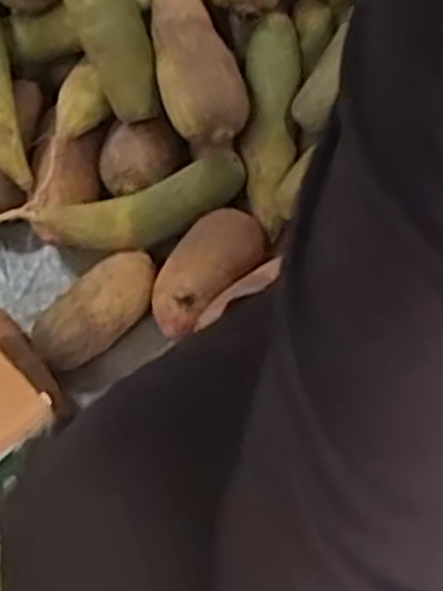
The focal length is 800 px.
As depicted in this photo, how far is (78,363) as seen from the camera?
76.7 centimetres

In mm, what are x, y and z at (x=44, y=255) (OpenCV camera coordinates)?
(-186, -41, 853)

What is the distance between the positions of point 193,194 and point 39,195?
149mm

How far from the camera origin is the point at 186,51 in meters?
0.744

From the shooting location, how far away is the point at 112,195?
0.814m

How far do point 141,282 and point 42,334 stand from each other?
10.5cm

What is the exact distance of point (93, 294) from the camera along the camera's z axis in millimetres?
764

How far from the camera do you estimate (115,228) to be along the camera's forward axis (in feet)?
2.478

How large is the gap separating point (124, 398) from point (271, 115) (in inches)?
20.34

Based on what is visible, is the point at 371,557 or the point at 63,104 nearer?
the point at 371,557

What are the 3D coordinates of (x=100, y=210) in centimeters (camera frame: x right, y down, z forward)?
(-11.3, -8.0, 76.0)

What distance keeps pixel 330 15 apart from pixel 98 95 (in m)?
0.255

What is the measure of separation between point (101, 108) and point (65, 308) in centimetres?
20.4

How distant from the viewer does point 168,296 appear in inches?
29.44

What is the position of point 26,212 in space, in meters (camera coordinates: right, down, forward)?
(-0.183, -0.078, 0.765)

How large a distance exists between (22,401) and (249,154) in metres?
0.333

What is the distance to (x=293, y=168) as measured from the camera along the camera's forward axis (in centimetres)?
78.0

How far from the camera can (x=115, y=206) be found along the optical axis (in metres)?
0.762

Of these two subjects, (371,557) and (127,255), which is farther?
(127,255)

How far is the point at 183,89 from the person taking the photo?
0.726m

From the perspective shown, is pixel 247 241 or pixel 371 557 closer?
pixel 371 557
